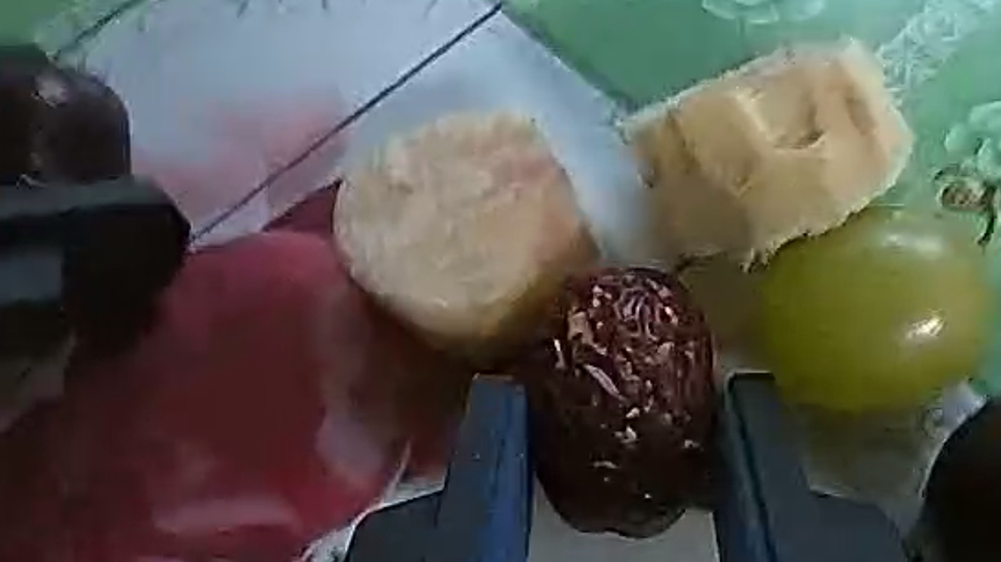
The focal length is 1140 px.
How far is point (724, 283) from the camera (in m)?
0.138
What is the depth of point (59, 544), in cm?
12.4
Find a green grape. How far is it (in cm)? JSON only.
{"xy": [869, 311], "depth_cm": 11.8}
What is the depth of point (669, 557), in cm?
12.2
